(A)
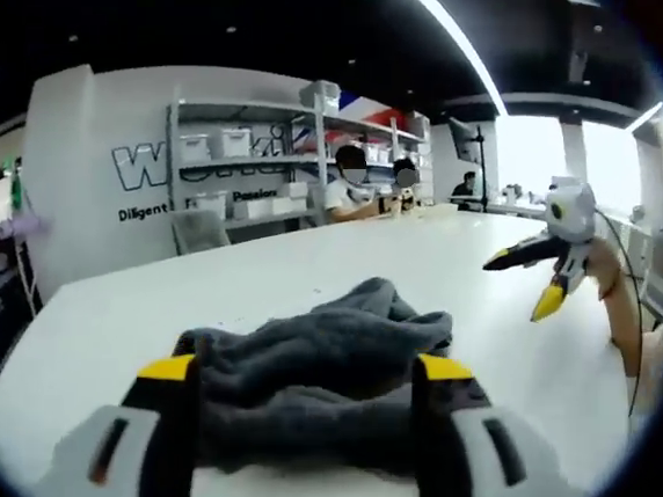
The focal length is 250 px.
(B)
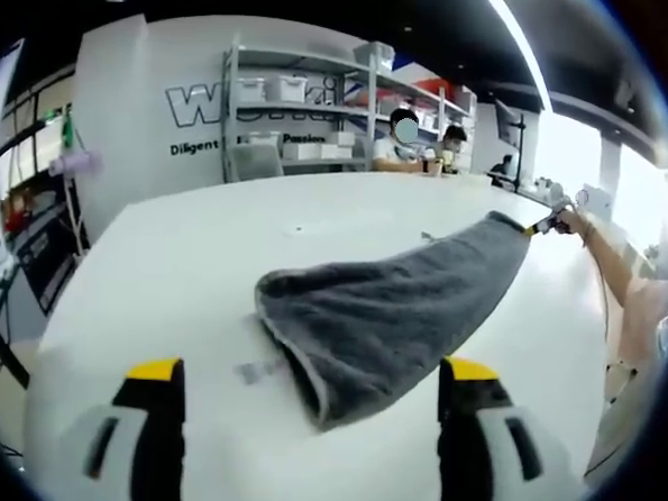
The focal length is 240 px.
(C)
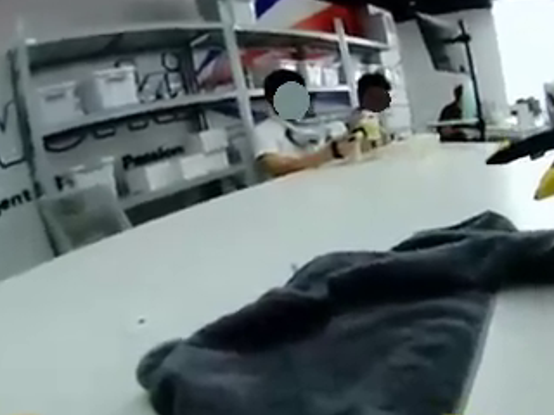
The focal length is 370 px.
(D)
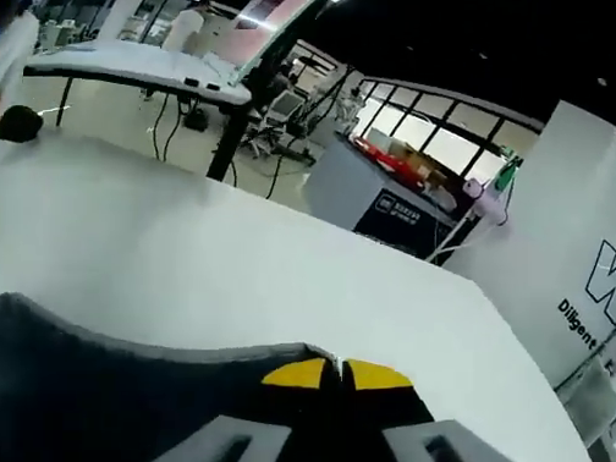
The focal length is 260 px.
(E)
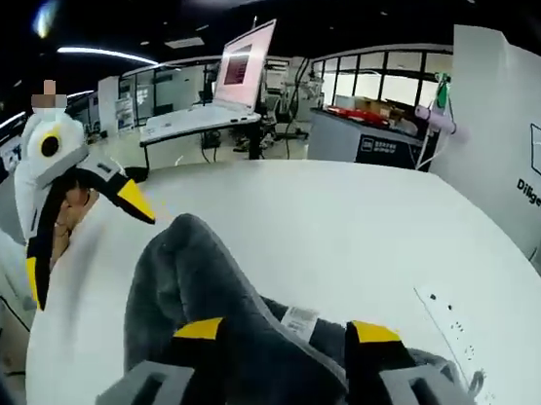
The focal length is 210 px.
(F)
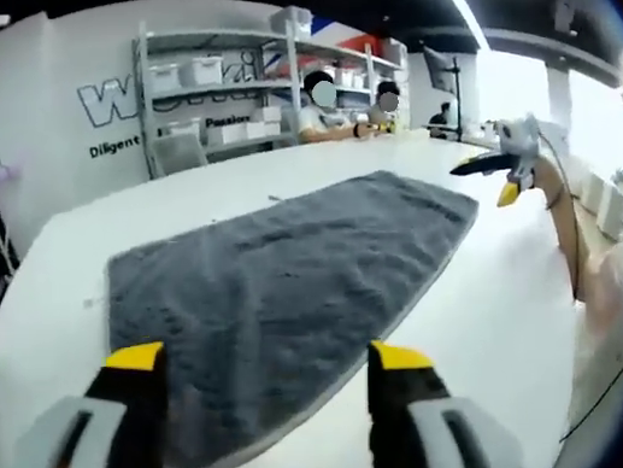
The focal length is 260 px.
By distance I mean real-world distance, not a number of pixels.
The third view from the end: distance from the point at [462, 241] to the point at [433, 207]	51.1 cm
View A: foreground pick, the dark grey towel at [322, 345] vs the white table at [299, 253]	the dark grey towel
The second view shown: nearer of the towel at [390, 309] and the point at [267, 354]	the point at [267, 354]
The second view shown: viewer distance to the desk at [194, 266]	31.9 cm
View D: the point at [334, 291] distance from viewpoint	28.0 cm
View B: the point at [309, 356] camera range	16.5 cm
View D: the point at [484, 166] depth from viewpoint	264.1 cm
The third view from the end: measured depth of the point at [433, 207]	191.5 cm
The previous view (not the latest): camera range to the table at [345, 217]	34.2 cm
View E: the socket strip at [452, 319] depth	15.2 cm
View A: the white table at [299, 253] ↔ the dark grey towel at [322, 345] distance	58.3 cm
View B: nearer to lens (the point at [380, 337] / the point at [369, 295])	the point at [380, 337]
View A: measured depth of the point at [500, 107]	332.2 cm
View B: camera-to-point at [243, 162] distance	140.3 cm
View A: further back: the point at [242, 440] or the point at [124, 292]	the point at [124, 292]
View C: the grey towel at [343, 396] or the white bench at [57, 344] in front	the grey towel
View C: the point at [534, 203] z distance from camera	62.0 cm
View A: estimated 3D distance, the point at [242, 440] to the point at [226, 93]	306.1 cm
